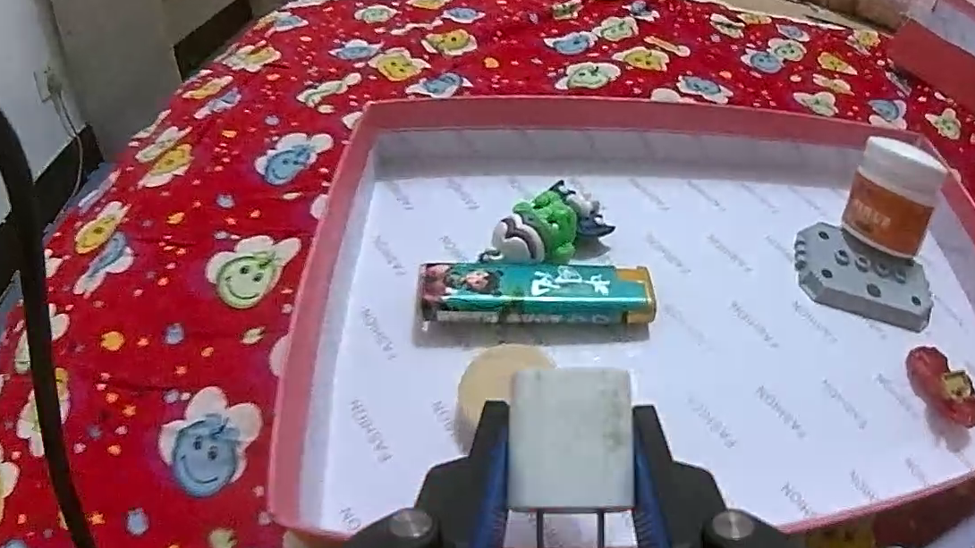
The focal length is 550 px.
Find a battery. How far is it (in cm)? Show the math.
Position in the image: (453, 291)
Edge pixels: (418, 291), (654, 295)
Size in the image = sqrt((654 - 418)**2 + (295 - 291)**2) = 236 px
Physical size ~ 7.8 cm
Distance = focal length * physical size / size in the image = 550 * 7.8 / 236 = 18.2 cm
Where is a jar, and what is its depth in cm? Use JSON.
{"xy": [896, 187], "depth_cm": 19.3}
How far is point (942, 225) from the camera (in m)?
0.231
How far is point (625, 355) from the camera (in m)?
0.181
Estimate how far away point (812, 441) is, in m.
0.165
